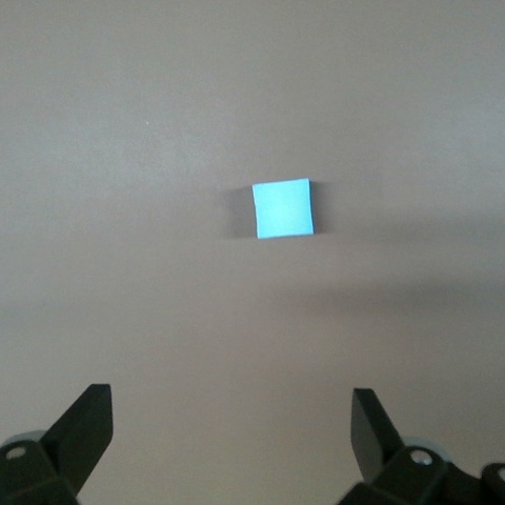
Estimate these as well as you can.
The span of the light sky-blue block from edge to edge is 5.9 centimetres.
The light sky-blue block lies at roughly 44.1 centimetres from the camera.
